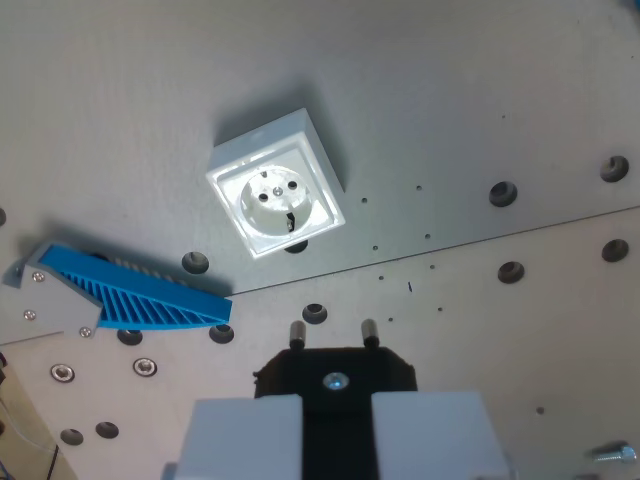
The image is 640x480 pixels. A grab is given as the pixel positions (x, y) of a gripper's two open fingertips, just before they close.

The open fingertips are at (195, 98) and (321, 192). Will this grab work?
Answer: No

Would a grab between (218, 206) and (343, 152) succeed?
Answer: Yes

